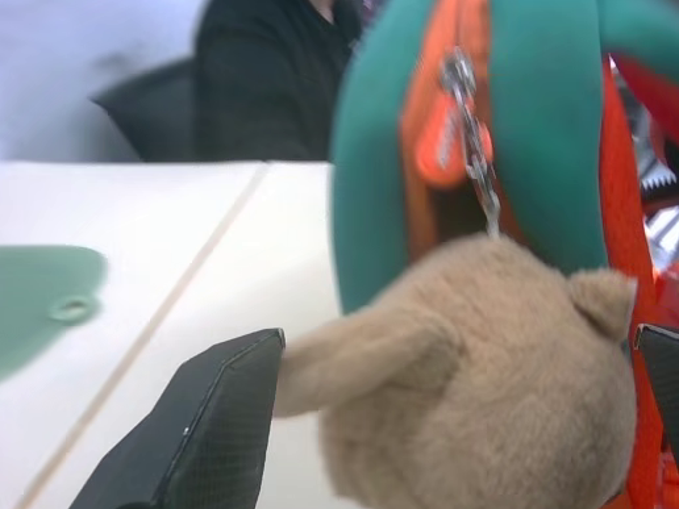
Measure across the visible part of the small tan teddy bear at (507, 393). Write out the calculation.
Physical span ≈ 7.1 cm
Endpoints: (349, 496), (629, 314)
Span in pixels = √((629 - 349)² + (496 - 314)²) = 334 px
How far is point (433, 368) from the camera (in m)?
0.10
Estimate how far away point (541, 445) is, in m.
0.10
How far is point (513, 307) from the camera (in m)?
0.11
